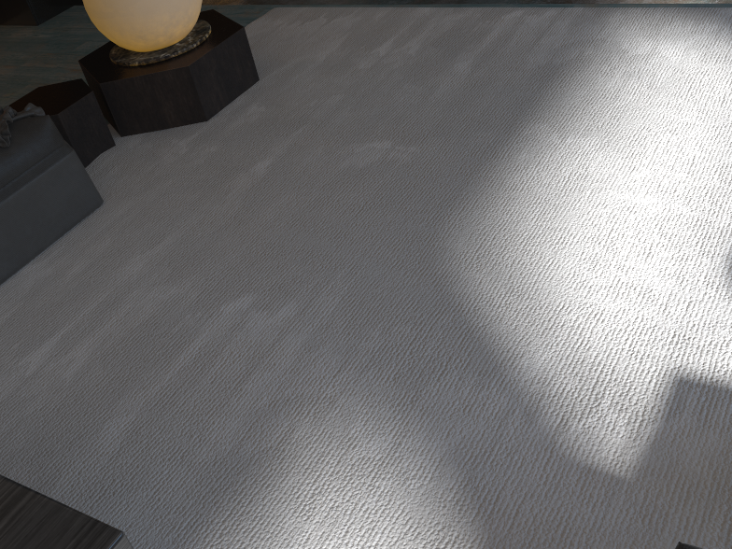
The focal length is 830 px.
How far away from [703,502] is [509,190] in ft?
3.79

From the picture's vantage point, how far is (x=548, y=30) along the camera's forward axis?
328cm

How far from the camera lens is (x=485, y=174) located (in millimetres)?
2514

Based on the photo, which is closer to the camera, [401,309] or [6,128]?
[401,309]

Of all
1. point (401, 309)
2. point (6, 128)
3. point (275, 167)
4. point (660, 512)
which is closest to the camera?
point (660, 512)

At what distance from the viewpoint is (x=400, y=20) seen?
12.1ft

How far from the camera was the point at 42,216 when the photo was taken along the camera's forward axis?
2.64 m

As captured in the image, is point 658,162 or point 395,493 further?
point 658,162

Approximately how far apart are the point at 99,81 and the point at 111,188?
19.3 inches

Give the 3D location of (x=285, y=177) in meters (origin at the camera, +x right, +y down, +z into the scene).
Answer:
(-0.27, -0.32, 2.73)

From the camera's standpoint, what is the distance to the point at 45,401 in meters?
2.06

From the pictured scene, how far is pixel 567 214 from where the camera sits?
227 cm

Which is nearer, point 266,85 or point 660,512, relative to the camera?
point 660,512

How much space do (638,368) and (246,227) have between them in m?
1.27

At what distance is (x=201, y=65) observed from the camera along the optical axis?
315cm

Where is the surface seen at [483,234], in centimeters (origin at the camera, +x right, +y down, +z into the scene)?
(32, -11, 226)

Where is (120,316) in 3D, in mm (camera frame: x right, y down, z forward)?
(-681, 118, 2285)

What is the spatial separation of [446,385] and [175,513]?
2.09ft

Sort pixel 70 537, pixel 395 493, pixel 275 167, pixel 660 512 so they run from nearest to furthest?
pixel 70 537 → pixel 660 512 → pixel 395 493 → pixel 275 167

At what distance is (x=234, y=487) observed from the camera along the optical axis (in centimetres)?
172

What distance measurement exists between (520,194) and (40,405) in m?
1.41

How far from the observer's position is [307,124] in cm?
301

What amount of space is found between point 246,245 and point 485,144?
828 mm
